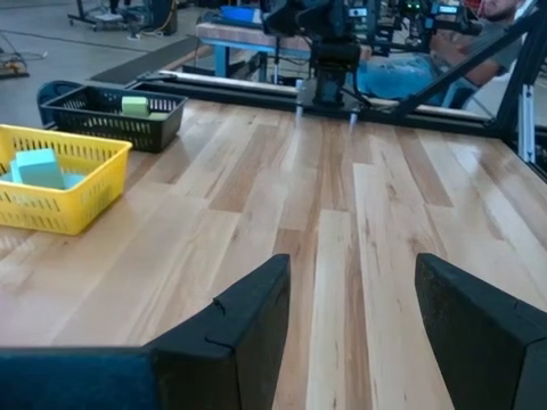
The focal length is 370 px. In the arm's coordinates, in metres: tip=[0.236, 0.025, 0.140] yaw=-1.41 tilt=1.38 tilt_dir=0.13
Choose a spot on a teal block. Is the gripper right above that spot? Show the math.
Teal block: at (38, 163)
Spot straight below the gripper: below the image
Offset right in the image ≈ -0.261 m
Offset up in the image ≈ 0.222 m
Image right, in the arm's axes = (cos(yaw), sin(yaw)) = (cos(-1.41), sin(-1.41)) = (0.160, -0.987)
Image up, in the arm's axes = (-sin(yaw), cos(yaw)) = (0.987, 0.160)
Move = offset right × image right + offset up × image up = -0.261 × (0.160, -0.987) + 0.222 × (0.987, 0.160) = (0.177, 0.293) m
Goal = tip + move = (0.236, 0.025) + (0.177, 0.293) = (0.413, 0.318) m
Length of the move = √(0.177² + 0.293²) = 0.342 m
Lined up (within 0.02 m)? 0.342 ≥ 0.02, so no
